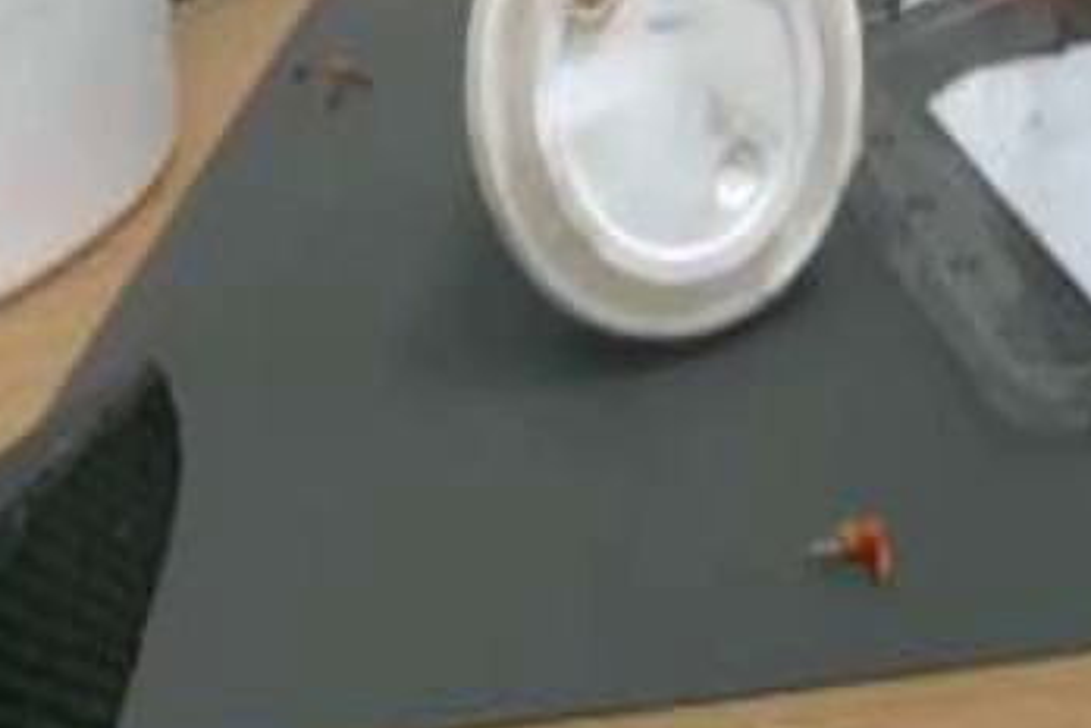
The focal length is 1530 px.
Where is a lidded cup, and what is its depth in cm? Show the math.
Pixel: (666, 73)
Opposite edges: (465, 75), (863, 75)
Apparent size = 863 - 465 = 398 px
Actual size ≈ 8.9 cm
Depth = focal length * actual size / apparent size = 1530 * 8.9 / 398 = 34.2 cm
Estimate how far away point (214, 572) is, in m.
0.317
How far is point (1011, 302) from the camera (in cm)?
34.1
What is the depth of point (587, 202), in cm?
33.3
